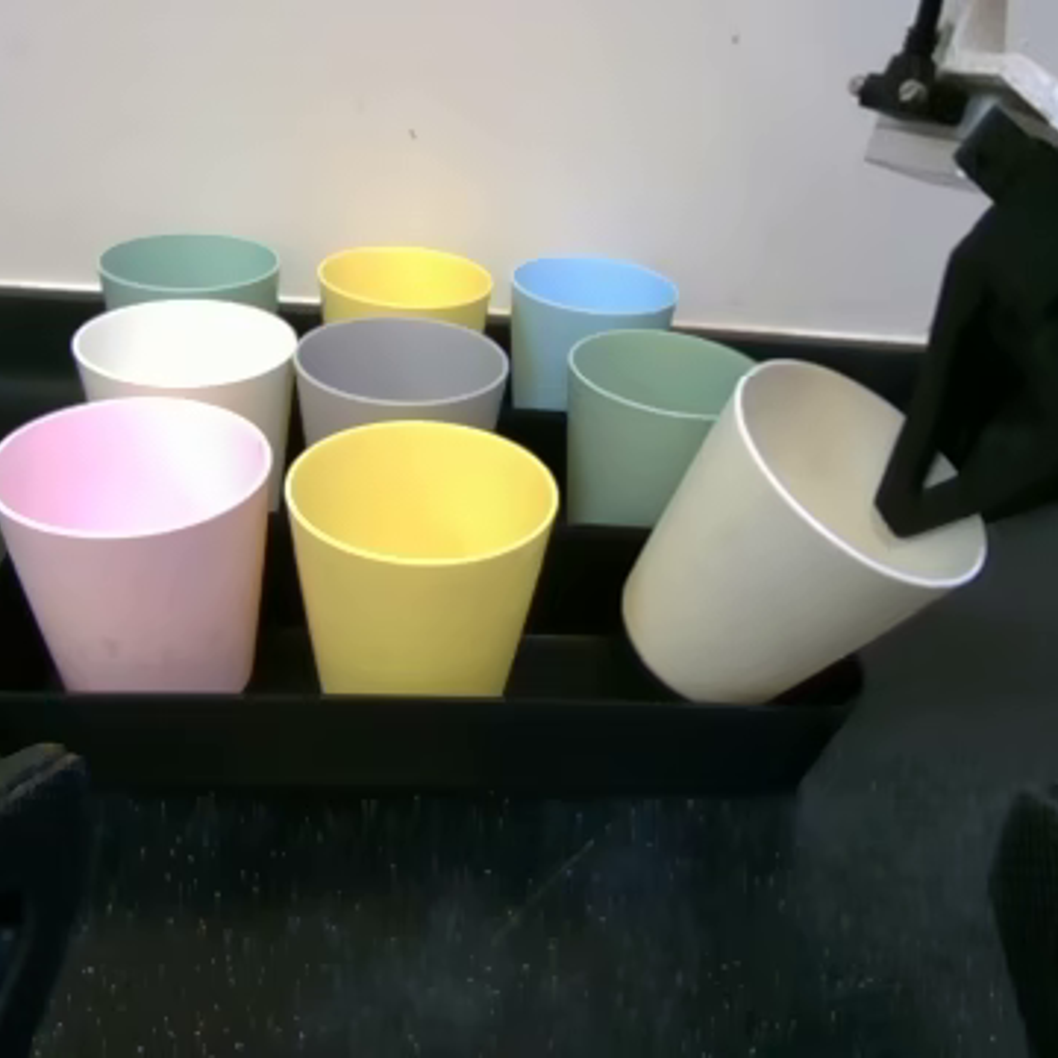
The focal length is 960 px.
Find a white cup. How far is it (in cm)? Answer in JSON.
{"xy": [771, 583], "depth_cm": 24.0}
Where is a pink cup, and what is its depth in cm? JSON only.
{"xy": [124, 480], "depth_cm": 28.7}
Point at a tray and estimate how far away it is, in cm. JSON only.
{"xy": [589, 733], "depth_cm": 27.0}
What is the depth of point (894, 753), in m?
0.319
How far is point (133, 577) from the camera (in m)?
0.241
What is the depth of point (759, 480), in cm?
23.0
